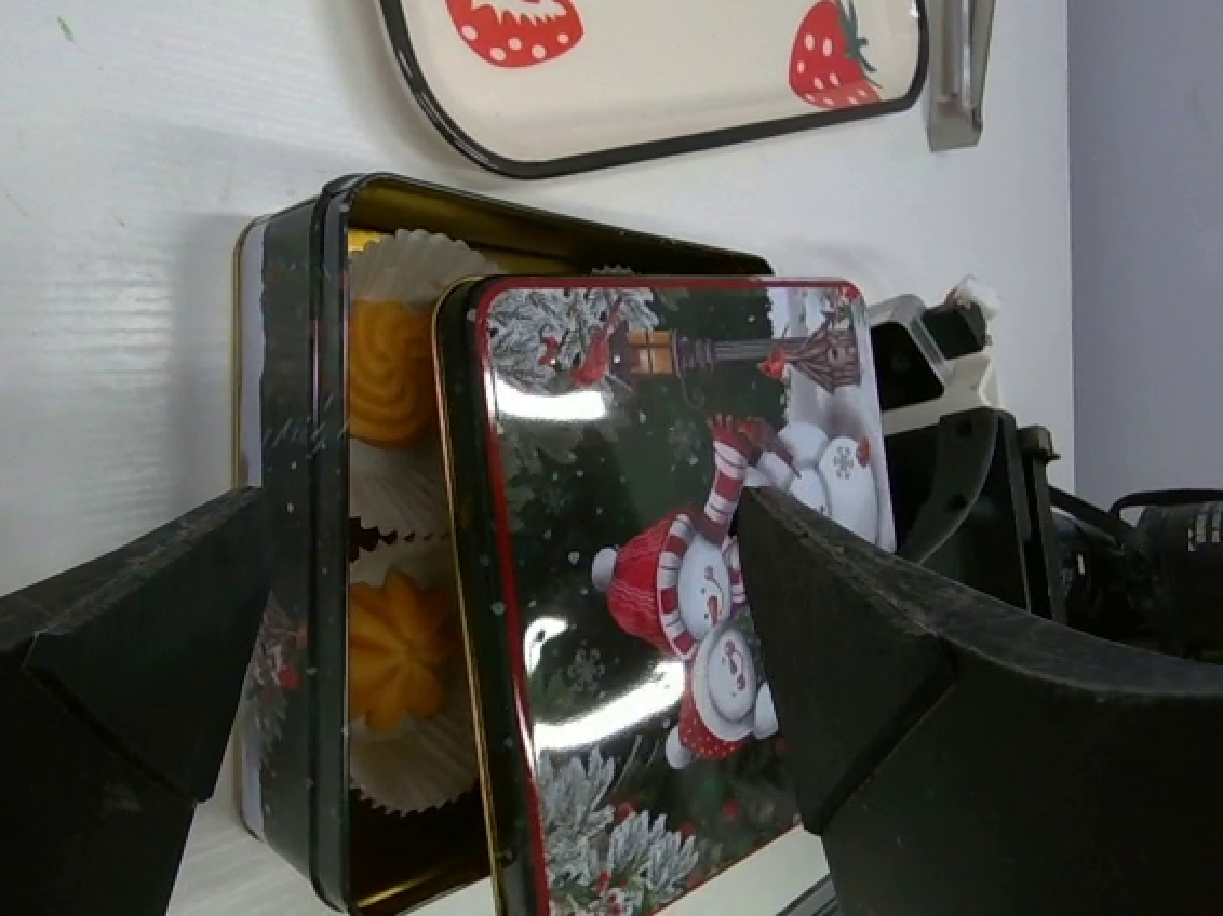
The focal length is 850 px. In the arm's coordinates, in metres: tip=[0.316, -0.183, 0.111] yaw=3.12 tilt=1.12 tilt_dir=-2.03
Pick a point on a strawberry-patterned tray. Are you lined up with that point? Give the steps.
Strawberry-patterned tray: at (582, 24)
Spot straight below the gripper: (268, 489)
Gap right in the image ≈ 0.108 m
Gap up in the image ≈ 0.161 m
Image right, in the arm's axes = (cos(yaw), sin(yaw)) = (cos(3.12), sin(3.12)) = (-1.000, 0.022)
Image up, in the arm's axes = (-sin(yaw), cos(yaw)) = (-0.022, -1.000)
Move = gap right × image right + gap up × image up = 0.108 × (-1.000, 0.022) + 0.161 × (-0.022, -1.000) = (-0.112, -0.159) m
Target = tip + move = (0.316, -0.183) + (-0.112, -0.159) = (0.204, -0.342) m
Length of the move = √((-0.112)² + (-0.159)²) = 0.194 m
Lined up (within 0.02 m)? 0.194 ≥ 0.02, so no
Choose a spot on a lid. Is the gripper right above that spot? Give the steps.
Lid: at (653, 398)
Spot straight below the gripper: (268, 489)
Gap right in the image ≈ 0.075 m
Gap up in the image ≈ 0.024 m
Image right, in the arm's axes = (cos(yaw), sin(yaw)) = (cos(3.12), sin(3.12)) = (-1.000, 0.022)
Image up, in the arm's axes = (-sin(yaw), cos(yaw)) = (-0.022, -1.000)
Move = gap right × image right + gap up × image up = 0.075 × (-1.000, 0.022) + 0.024 × (-0.022, -1.000) = (-0.076, -0.022) m
Target = tip + move = (0.316, -0.183) + (-0.076, -0.022) = (0.240, -0.205) m
Length of the move = √((-0.076)² + (-0.022)²) = 0.079 m
Lined up (within 0.02 m)? 0.079 ≥ 0.02, so no
